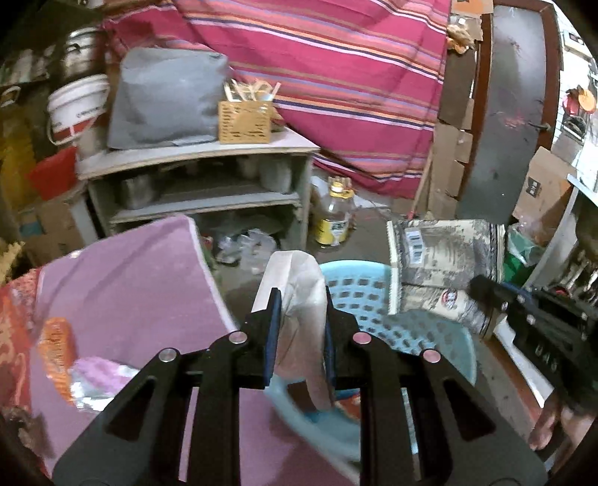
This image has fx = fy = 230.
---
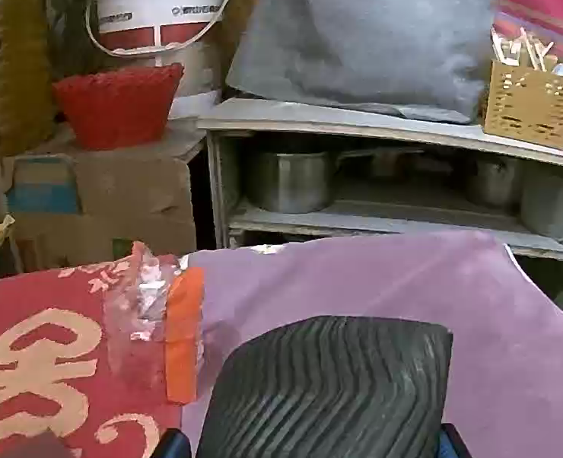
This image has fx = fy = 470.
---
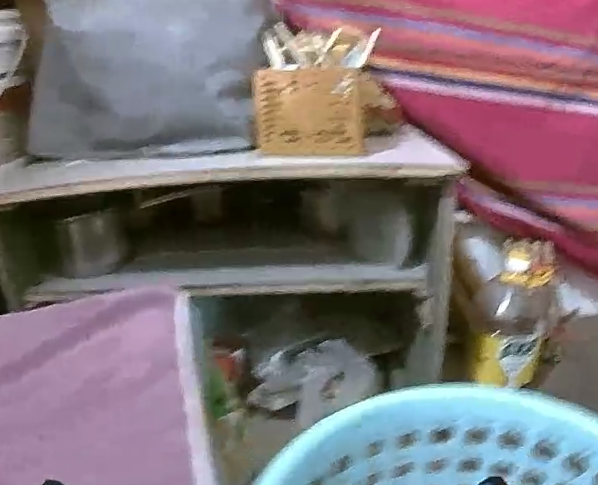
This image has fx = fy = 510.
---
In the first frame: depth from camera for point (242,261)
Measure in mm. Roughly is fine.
It's about 933 millimeters away.
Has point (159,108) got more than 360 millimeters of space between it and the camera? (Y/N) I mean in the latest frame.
Y
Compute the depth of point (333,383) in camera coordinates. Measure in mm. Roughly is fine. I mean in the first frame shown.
Looks like 64 millimeters.
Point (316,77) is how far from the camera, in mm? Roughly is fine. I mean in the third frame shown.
The camera is 703 millimeters from point (316,77).
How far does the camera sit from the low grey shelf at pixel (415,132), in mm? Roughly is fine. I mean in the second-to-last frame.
I'd estimate 719 millimeters.
